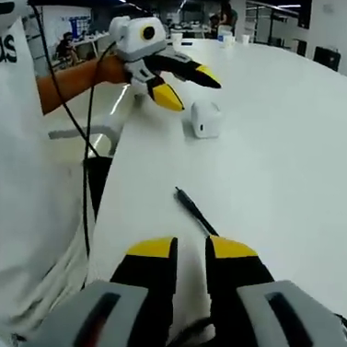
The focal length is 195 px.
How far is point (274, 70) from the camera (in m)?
0.65
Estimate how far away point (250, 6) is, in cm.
500.3
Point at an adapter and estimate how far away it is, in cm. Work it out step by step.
Position in the image: (204, 118)
Endpoints: (202, 138), (207, 101)
Apparent size = √((207 − 202)² + (138 − 101)²) = 37 px
Real size ≈ 5.0 cm
Distance = focal length × real size / apparent size = 195 × 5.0 / 37 = 26.4 cm
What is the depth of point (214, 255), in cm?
8.9
